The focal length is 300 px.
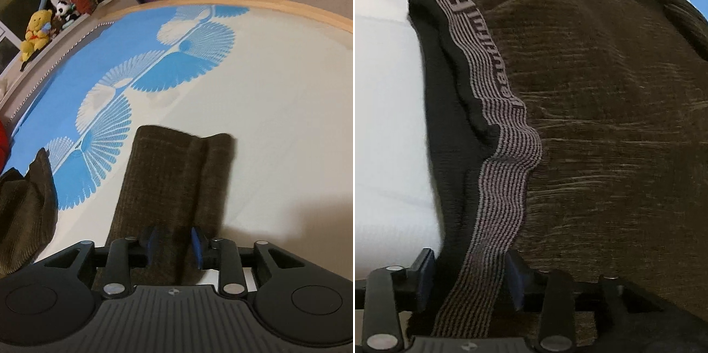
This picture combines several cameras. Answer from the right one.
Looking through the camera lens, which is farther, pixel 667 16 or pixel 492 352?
pixel 667 16

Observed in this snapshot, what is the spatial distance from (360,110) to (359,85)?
0.02 meters

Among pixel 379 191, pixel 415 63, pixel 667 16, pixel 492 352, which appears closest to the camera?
pixel 492 352

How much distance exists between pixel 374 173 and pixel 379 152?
15 mm

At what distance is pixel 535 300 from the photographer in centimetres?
9.5

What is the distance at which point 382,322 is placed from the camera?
0.06m

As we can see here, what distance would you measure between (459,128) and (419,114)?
0.04 m

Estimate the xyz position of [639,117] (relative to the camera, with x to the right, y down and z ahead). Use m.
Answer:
(0.100, -0.053, 0.255)

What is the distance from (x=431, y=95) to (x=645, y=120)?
0.19 meters

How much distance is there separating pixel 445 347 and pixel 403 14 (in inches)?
10.17

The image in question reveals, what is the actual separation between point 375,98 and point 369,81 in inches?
0.65

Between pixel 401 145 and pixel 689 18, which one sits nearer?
pixel 401 145

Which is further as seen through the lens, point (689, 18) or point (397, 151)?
point (689, 18)

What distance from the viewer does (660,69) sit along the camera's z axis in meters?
0.29

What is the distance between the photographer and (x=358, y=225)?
0.17 metres

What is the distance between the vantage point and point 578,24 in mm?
244

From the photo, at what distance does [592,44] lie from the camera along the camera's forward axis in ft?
0.80

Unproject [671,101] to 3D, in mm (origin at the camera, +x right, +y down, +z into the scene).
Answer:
(152, -78, 283)

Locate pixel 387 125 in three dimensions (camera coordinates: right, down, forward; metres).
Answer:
(-0.100, -0.036, 0.188)

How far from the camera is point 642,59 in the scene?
0.929 feet

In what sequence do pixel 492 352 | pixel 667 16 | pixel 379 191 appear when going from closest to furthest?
pixel 492 352 → pixel 379 191 → pixel 667 16

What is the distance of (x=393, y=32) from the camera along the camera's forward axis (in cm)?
20.7

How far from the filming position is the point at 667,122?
27.0 centimetres
